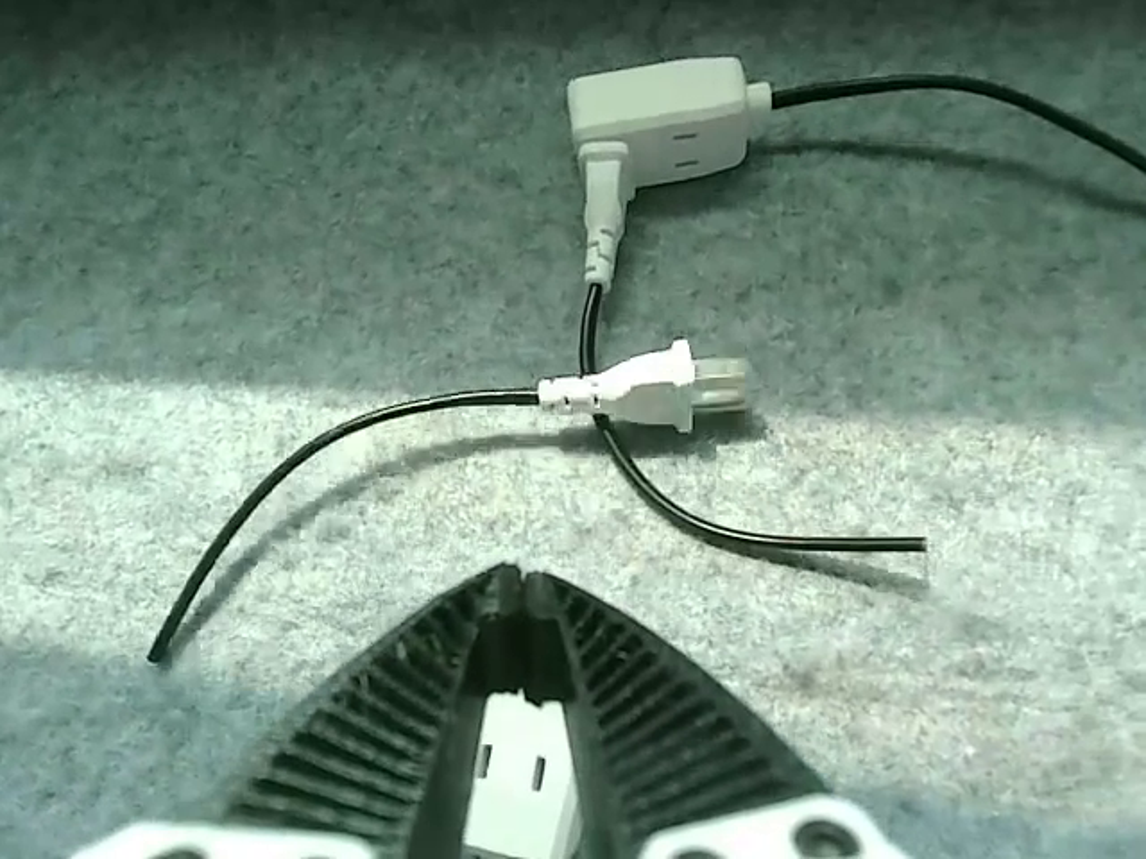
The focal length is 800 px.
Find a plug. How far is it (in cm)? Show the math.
Location: (667, 385)
Edges: (637, 423), (648, 352)
Size in the image = √((648 - 637)² + (423 - 352)²) = 72 px
Physical size ≈ 1.8 cm
Distance from the camera = focal length × physical size / size in the image = 800 × 1.8 / 72 = 20.0 cm
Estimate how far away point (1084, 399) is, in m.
0.198
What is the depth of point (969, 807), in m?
0.171
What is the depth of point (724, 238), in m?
0.229
